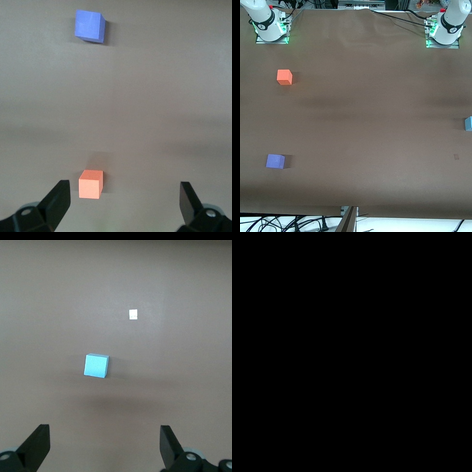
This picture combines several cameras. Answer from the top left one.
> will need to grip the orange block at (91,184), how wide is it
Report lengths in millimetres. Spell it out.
Seventy-two millimetres.
